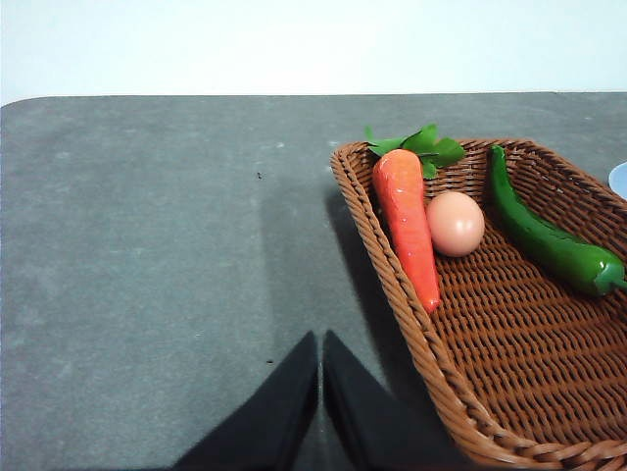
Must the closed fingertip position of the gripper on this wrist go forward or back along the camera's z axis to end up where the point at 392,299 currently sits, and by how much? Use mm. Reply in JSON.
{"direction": "forward", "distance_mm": 103}

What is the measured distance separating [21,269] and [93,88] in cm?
41.9

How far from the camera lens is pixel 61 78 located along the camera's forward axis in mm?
636

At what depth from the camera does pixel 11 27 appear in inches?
23.22

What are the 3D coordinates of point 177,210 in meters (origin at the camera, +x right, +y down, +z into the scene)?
(-0.129, -0.023, 0.402)

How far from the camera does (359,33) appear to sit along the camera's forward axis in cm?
66.6

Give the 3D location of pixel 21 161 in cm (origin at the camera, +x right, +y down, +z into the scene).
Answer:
(-31.7, -7.9, 47.3)

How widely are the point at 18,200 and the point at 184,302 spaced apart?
0.222 m

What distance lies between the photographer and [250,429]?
0.249 feet

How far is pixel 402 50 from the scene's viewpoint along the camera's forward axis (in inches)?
27.18

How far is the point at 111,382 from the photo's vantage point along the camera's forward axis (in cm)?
24.8

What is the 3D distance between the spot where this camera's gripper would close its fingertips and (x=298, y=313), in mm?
177

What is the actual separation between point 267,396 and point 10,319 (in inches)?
10.79

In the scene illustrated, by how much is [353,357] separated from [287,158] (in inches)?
16.57

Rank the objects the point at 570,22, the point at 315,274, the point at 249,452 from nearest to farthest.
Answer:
the point at 249,452 < the point at 315,274 < the point at 570,22

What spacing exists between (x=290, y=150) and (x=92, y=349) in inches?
12.69

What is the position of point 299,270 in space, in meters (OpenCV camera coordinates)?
(-0.016, 0.026, 0.336)

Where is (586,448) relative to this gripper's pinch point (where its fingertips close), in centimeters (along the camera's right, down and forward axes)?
(9.4, 4.7, 3.6)

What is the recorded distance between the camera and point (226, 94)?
68.8 centimetres

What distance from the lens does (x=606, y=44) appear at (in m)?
0.737

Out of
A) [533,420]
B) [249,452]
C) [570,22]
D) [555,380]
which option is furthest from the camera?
[570,22]

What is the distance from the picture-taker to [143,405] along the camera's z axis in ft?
0.778

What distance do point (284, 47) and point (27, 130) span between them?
14.08 inches

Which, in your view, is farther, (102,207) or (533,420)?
(102,207)

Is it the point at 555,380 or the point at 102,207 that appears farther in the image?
the point at 102,207

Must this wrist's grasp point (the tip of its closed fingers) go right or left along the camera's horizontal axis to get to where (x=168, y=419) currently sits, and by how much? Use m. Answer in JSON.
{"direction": "left", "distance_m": 0.080}

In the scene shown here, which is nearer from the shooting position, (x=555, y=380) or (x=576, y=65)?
(x=555, y=380)
